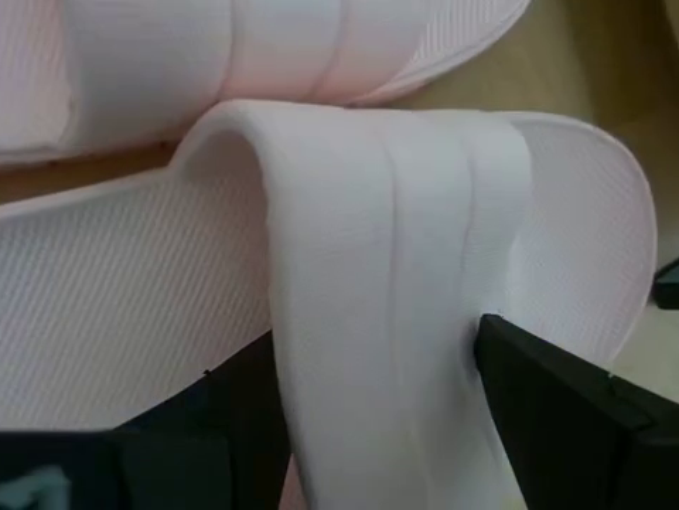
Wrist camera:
Give the range difference of the spot at pixel (657, 133) relative to the wide strap at (386, 285).
The spot at pixel (657, 133) sits 3.5 inches further back.

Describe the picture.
A close-up shows a pair of pale, textured slide sandals side by side on a tan surface, with dark gripper fingers at the strap of the nearer one.

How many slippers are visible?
Two slippers.

How much distance separates the camera from the spot at pixel (170, 176)?
The depth is 3.8 inches.

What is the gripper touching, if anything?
The gripper's dark fingers are around the strap of a white slide sandal.

what is distance of the spot at pixel (275, 486) to the camera
3.1 inches from the camera.

What's the depth of the spot at pixel (235, 394) in this frame?
The spot at pixel (235, 394) sits about 2.6 inches away.

